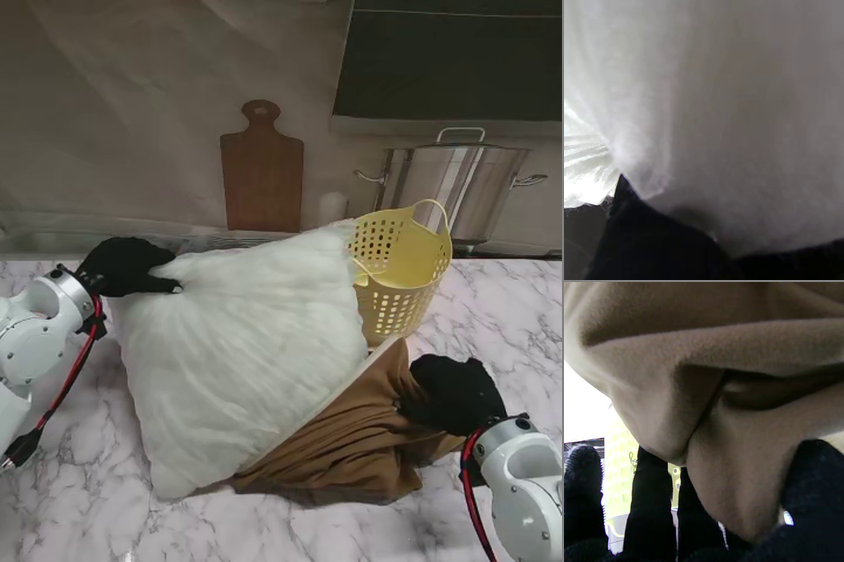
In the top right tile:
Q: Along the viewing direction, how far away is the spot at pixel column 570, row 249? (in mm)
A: Approximately 754 mm.
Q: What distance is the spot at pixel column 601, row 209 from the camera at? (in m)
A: 0.701 m.
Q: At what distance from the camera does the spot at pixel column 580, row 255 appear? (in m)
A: About 0.719 m.
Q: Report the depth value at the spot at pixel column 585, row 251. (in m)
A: Maybe 0.708 m.
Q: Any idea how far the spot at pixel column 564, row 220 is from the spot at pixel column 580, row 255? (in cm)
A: Straight line: 15.5 cm.
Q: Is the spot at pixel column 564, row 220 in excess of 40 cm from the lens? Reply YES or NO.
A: YES.
